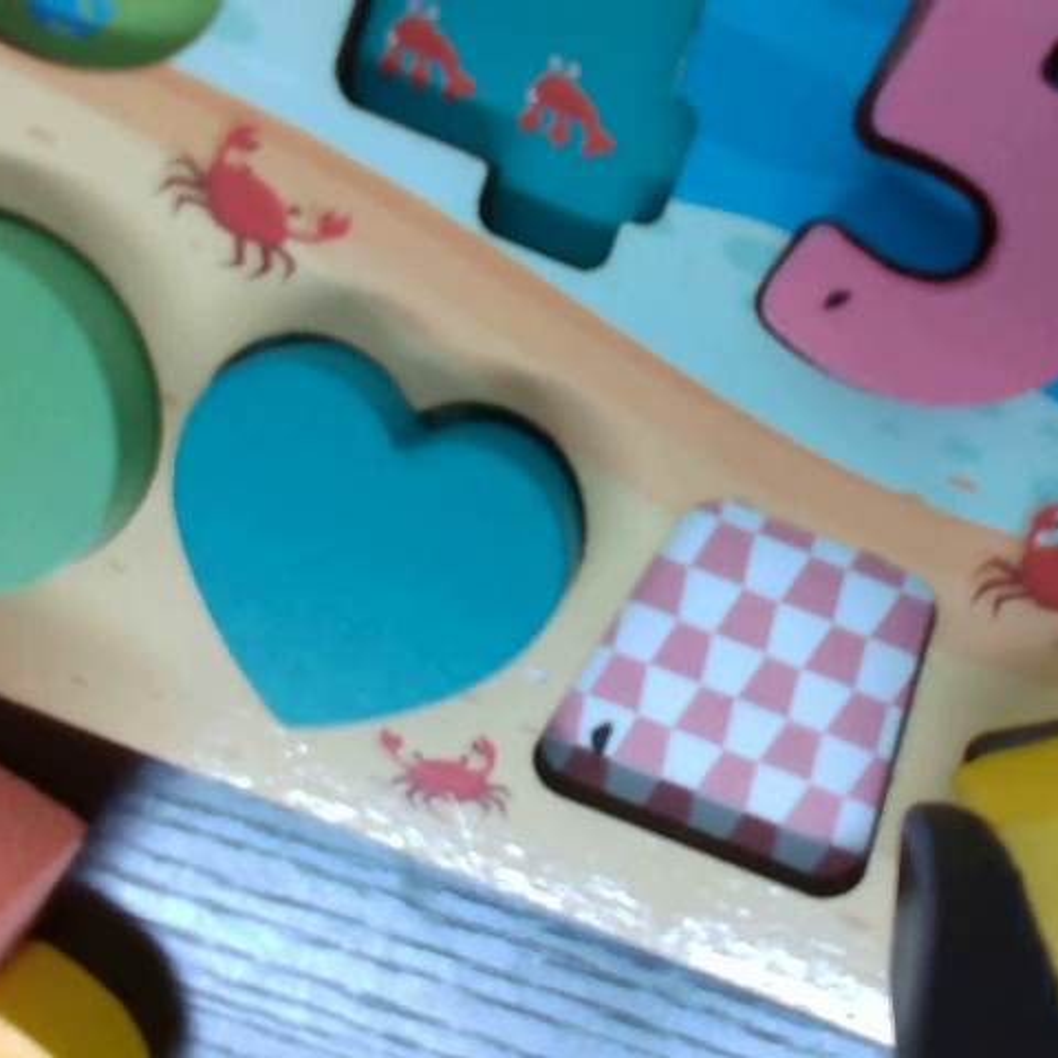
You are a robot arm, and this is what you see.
Q1. Looking at the picture, what's the actual width of the teal heart near (369, 523)? (Unit: cm) Tell me briefly.
A1. 2.8 centimetres, roughly.

Q2. What's the straight distance from the teal heart near (369, 523) over to the green circle near (36, 397)? (Unit: cm) Tell me briefly.
A2. Around 2.4 centimetres, point to point.

Q3. What depth does the camera see the green circle near (36, 397) at? (Unit: cm) Answer in a sentence.
A3. The green circle near (36, 397) sits about 9.3 centimetres away.

